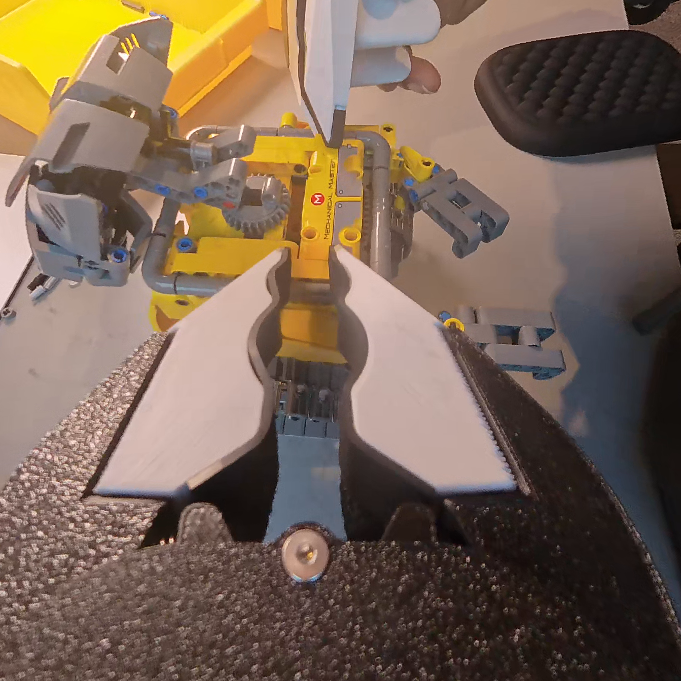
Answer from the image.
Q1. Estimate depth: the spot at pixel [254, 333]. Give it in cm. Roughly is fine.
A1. I'd estimate 9 centimeters.

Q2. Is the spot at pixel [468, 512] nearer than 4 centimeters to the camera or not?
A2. No.

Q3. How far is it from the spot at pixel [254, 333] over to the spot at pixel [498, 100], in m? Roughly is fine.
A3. Estimated: 0.34 meters.

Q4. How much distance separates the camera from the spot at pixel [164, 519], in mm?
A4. I'd estimate 62 millimeters.

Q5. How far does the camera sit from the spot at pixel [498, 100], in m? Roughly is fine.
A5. It's about 0.33 meters away.

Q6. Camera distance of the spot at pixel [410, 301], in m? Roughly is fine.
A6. Its depth is about 0.11 meters.

